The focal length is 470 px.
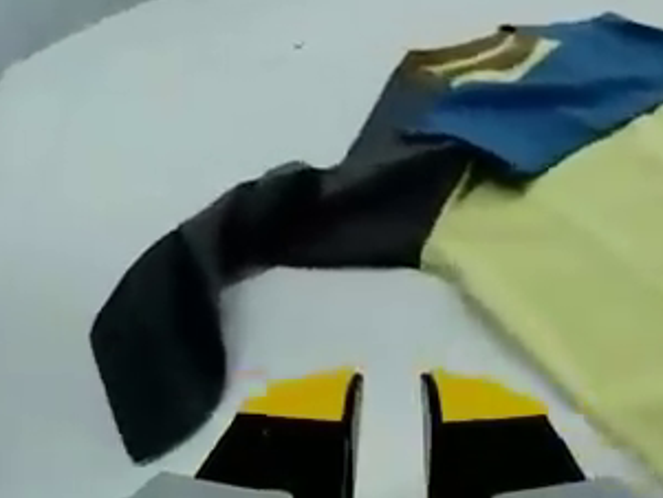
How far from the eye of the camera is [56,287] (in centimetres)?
26.8

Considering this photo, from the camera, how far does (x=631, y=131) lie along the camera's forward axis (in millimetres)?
254

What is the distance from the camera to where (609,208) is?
217mm

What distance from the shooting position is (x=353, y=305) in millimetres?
218

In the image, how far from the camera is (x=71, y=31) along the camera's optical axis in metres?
2.03

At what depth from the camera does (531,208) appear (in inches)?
9.09

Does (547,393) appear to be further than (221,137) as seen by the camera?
No

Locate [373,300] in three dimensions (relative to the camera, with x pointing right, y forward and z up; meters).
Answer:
(0.019, 0.217, -0.024)

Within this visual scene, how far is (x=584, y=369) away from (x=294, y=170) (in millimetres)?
179

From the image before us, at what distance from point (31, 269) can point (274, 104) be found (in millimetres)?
233

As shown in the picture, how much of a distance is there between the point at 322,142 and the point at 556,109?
164mm

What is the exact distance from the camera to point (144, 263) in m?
0.22

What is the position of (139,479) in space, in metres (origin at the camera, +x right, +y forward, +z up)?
(-0.084, 0.173, -0.102)

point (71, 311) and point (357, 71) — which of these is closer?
point (71, 311)

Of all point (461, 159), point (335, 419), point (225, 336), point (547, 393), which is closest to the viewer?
point (335, 419)

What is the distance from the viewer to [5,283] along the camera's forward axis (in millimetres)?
281

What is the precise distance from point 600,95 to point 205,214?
27.4 cm

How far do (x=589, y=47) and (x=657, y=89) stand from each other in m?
0.08

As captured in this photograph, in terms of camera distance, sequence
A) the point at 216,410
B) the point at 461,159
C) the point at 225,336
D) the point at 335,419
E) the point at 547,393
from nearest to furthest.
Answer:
the point at 335,419
the point at 547,393
the point at 216,410
the point at 225,336
the point at 461,159

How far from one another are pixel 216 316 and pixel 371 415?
78mm

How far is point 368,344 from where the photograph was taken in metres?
0.20

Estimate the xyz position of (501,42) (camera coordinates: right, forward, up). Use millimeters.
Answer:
(150, 367, 181)

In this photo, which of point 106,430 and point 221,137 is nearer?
point 106,430
